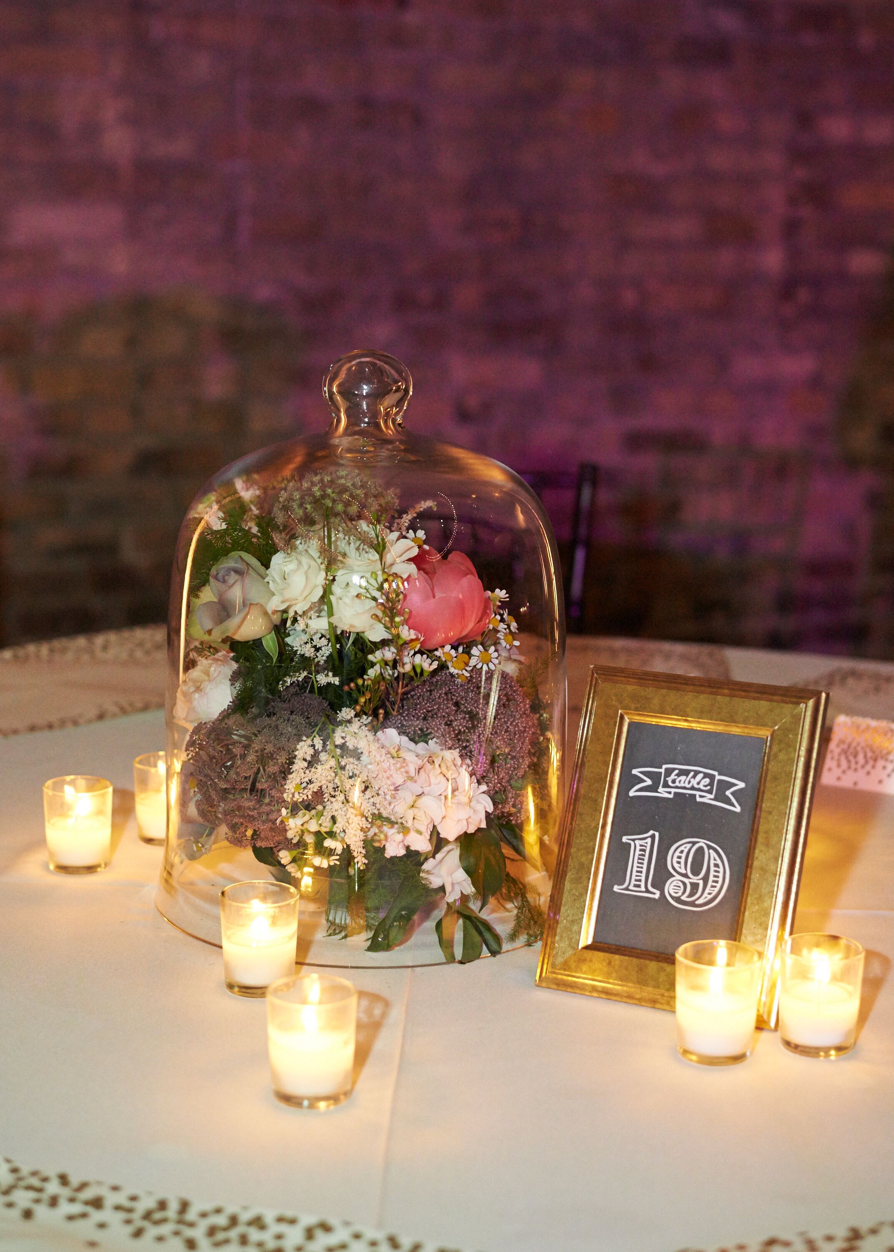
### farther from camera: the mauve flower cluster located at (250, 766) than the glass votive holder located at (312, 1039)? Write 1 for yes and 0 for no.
1

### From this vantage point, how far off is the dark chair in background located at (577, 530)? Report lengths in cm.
228.7 cm.

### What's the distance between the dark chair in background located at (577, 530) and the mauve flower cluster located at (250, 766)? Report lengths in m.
1.090 m.

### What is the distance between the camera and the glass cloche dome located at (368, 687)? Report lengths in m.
1.272 m.

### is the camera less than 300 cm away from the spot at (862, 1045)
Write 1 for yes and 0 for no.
1

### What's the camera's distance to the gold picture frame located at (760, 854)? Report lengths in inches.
47.7 in.

